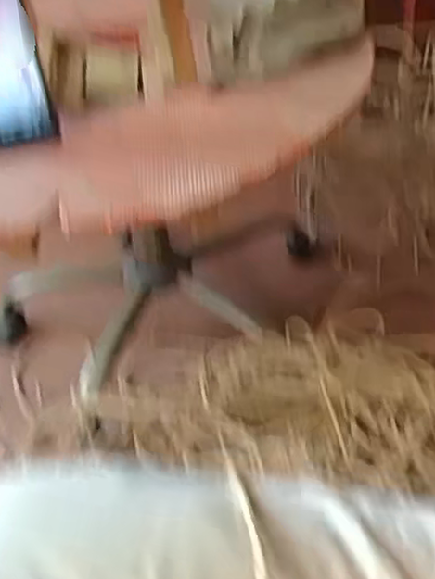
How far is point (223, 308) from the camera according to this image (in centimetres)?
91.0

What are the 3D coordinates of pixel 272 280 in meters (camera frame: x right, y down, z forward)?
(0.086, -0.014, 1.095)

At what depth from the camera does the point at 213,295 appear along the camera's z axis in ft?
2.971

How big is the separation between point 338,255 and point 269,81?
16.19 inches

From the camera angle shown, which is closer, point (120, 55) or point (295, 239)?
point (120, 55)

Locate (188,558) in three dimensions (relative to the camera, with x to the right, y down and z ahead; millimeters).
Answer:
(-12, 108, 278)

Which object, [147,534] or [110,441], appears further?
[110,441]

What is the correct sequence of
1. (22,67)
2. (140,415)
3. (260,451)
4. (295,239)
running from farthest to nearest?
1. (295,239)
2. (140,415)
3. (260,451)
4. (22,67)

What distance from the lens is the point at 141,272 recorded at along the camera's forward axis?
92.8 centimetres

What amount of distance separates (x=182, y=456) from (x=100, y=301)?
1.033 feet

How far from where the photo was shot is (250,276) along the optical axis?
110.3 cm

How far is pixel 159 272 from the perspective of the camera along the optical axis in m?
0.934

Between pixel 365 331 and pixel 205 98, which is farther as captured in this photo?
pixel 365 331

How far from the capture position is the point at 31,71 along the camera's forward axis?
0.650m

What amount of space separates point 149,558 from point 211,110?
0.505m

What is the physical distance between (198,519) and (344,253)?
0.814 m

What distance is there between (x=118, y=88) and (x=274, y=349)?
1.137 feet

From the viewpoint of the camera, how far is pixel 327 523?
11.93 inches

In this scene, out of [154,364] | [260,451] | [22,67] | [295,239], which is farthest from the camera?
[295,239]

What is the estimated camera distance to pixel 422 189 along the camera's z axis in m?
1.146

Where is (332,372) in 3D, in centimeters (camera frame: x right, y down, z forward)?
(13.6, 9.8, 81.7)

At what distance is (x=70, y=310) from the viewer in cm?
104.5

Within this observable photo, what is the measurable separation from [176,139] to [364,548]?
1.581 ft
